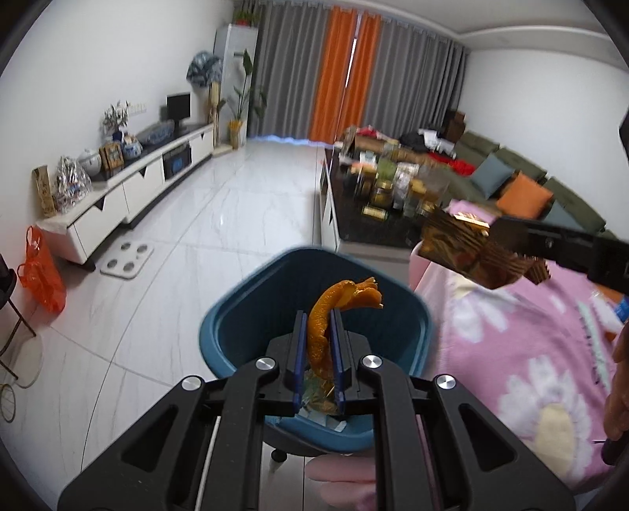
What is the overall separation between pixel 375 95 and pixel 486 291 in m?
3.669

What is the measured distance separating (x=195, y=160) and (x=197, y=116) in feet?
2.899

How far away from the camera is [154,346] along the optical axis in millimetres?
746

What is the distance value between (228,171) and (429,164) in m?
2.013

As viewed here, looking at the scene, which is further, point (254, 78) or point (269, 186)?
point (254, 78)

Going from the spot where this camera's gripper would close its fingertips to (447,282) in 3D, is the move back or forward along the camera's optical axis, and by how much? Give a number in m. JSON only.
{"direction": "forward", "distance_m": 0.110}

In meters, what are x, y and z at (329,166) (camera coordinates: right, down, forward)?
(0.077, -0.544, 1.426)

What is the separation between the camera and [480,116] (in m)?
2.329

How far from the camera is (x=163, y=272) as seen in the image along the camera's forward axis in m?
1.055

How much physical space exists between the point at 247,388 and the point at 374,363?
1.75 inches

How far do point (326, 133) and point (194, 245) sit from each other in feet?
9.316

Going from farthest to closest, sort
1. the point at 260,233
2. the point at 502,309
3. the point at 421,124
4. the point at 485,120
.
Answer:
the point at 421,124 > the point at 485,120 > the point at 260,233 > the point at 502,309

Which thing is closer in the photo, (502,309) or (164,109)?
(502,309)

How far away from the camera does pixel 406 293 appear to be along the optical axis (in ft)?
0.894

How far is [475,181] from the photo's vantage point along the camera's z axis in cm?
189.9

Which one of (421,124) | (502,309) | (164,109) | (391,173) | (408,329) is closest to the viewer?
(502,309)

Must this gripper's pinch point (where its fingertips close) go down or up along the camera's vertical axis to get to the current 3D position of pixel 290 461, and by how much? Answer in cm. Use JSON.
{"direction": "down", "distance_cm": 59.2}

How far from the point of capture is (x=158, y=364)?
0.695 metres

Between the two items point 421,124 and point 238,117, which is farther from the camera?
point 421,124

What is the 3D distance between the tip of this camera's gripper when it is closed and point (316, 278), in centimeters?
17.6

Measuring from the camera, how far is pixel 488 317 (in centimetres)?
18.9

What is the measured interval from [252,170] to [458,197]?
1.935 m

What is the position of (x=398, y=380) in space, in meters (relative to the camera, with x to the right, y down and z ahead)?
(0.027, 0.042, 0.069)

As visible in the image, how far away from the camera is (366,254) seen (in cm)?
81.0

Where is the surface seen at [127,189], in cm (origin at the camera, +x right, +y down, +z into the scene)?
(-116.5, -39.9, 110.8)

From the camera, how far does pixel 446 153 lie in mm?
2456

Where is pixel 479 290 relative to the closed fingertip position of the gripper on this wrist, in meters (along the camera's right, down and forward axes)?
(0.175, 0.004, 0.084)
